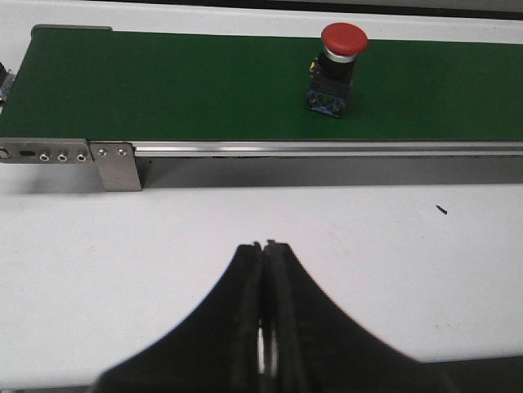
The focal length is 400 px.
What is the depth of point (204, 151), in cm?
34.8
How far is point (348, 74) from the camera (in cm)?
34.7
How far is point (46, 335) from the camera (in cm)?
30.3
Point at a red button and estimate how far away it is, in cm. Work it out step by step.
Location: (344, 38)
Edge pixels: (322, 39), (368, 39)
Span in the image = 368 - 322 = 46 px
Physical span ≈ 3.8 cm
Depth = focal length * physical span / span in the image = 400 * 3.8 / 46 = 33.0 cm
